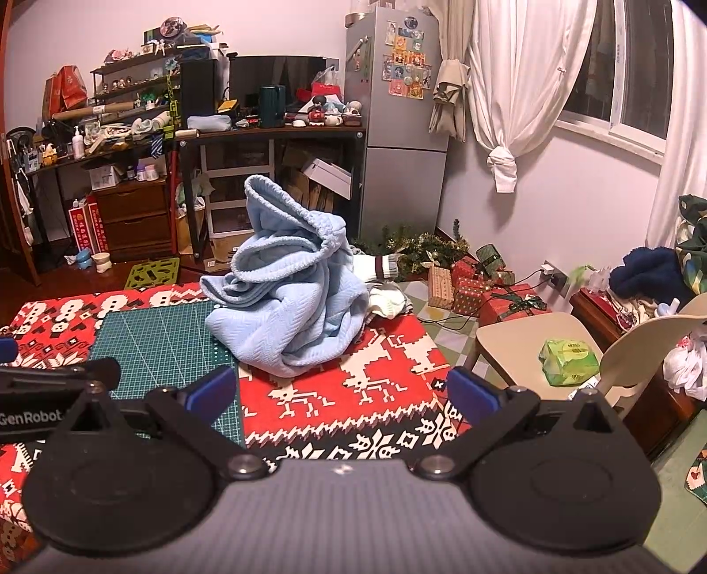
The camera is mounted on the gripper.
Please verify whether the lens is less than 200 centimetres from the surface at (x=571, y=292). yes
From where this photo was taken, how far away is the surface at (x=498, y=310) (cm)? 129.7
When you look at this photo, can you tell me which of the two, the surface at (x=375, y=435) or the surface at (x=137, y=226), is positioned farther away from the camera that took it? surface at (x=137, y=226)
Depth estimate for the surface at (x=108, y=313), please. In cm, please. 62.9
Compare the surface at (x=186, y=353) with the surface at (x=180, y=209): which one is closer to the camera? surface at (x=186, y=353)
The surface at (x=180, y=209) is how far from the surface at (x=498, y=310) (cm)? 168.3
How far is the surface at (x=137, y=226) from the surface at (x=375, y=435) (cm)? 191.1
